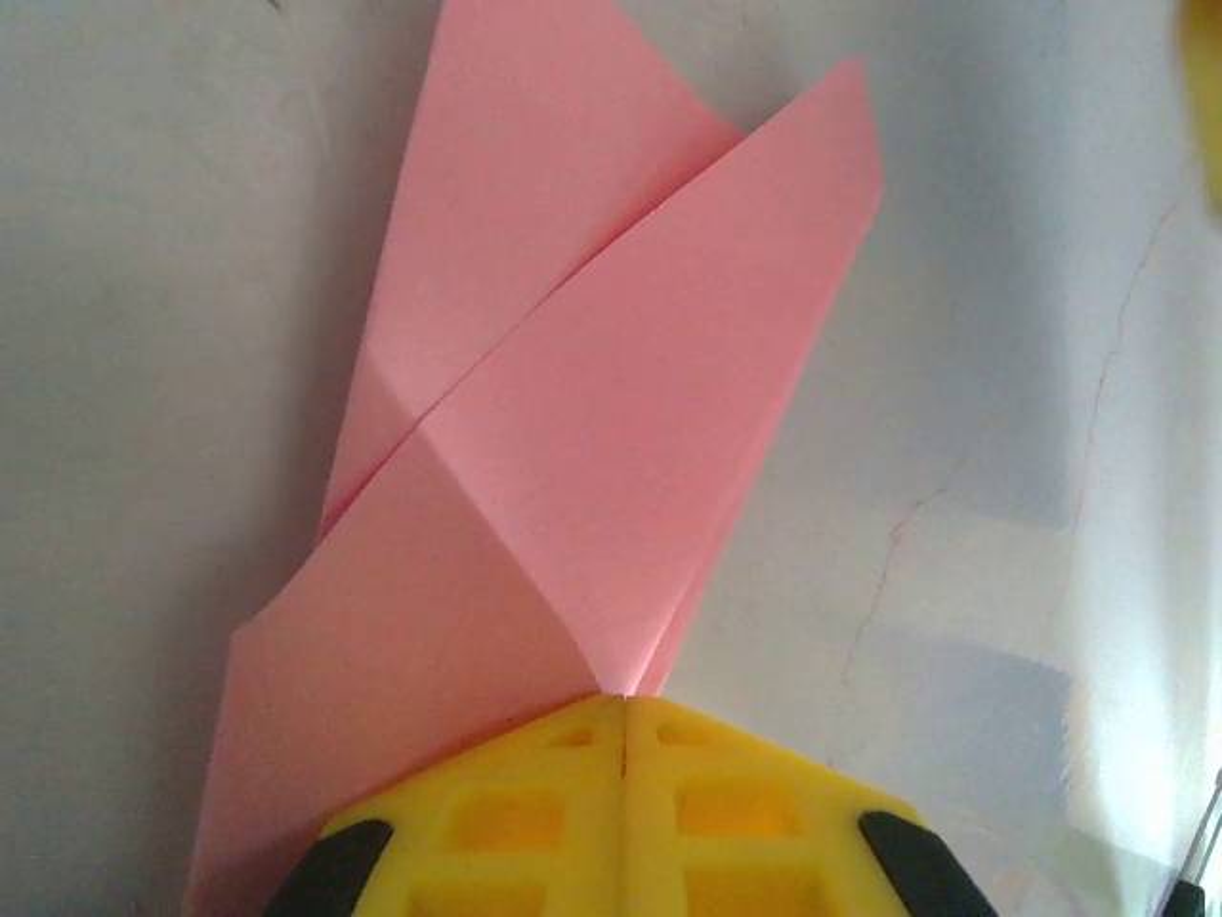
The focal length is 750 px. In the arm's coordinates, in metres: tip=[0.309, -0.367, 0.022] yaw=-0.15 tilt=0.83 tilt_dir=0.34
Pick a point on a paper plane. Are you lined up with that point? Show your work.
Paper plane: pixel (573, 478)
Spot straight below the gripper: (606, 728)
Error right in the picture ≈ -0.005 m
Error up in the picture ≈ 0.033 m
Picture right, in the arm's axes = (cos(yaw), sin(yaw)) = (cos(-0.15), sin(-0.15)) = (0.989, -0.149)
Picture up, in the arm's axes = (-sin(yaw), cos(yaw)) = (0.149, 0.989)
Move = error right × picture right + error up × picture up = -0.005 × (0.989, -0.149) + 0.033 × (0.149, 0.989) = (0.000, 0.033) m
New position = tip + move = (0.309, -0.367) + (0.000, 0.033) = (0.309, -0.334) m
Length of the move = √(0.000² + 0.033²) = 0.033 m
Lined up (within 0.02 m)? 0.033 ≥ 0.02, so no
